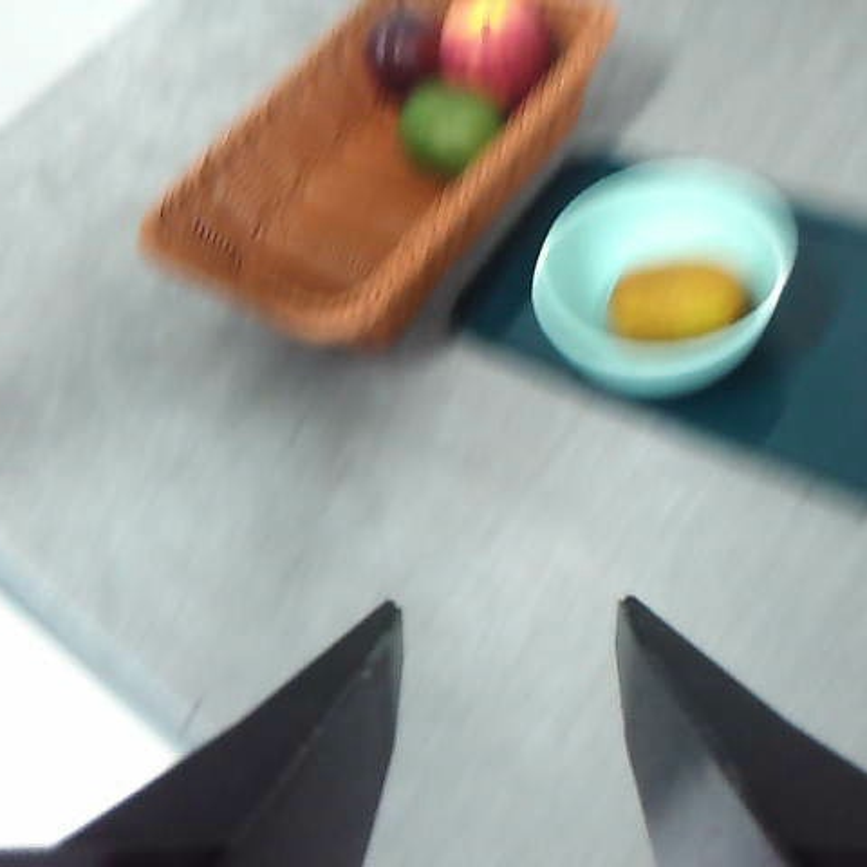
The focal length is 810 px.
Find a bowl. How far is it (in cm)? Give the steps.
Location: (674, 208)
Edge pixels: (551, 229), (771, 317)
Size in the image = √((771 − 551)² + (317 − 229)²) = 237 px
Physical size ≈ 12.2 cm
Depth = focal length × physical size / size in the image = 810 × 12.2 / 237 = 41.7 cm
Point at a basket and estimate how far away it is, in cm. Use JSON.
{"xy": [307, 217], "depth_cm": 54.7}
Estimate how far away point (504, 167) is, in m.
0.468
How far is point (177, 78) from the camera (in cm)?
69.3
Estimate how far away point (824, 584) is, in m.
0.354
